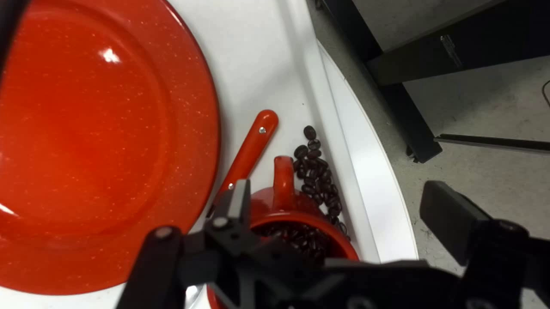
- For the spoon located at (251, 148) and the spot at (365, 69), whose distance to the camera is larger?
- the spot at (365, 69)
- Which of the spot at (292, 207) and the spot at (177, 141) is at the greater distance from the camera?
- the spot at (177, 141)
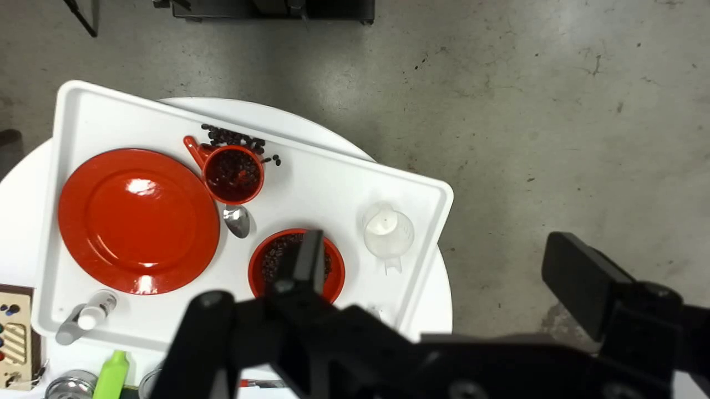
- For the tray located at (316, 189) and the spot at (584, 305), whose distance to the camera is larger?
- the tray located at (316, 189)
